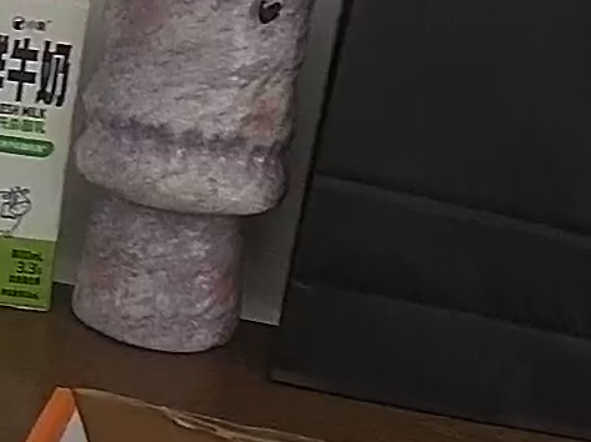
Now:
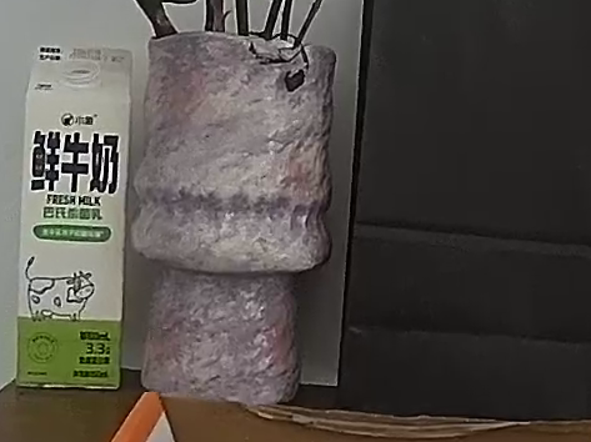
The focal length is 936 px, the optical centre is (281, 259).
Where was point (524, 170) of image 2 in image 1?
[505, 140]
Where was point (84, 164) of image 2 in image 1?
[32, 72]
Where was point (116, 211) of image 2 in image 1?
[62, 126]
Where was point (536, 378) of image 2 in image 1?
[485, 360]
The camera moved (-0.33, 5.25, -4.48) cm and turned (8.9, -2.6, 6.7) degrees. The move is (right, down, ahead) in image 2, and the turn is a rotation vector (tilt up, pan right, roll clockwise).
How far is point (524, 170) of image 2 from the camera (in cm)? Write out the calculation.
Match in image 1: (505, 140)
Lens distortion: too large to triangulate
Depth by eye ~ 57.4 cm
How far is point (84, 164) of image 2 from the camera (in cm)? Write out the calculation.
Match in image 1: (32, 72)
Lens distortion: too large to triangulate
Depth by eye ~ 60.8 cm
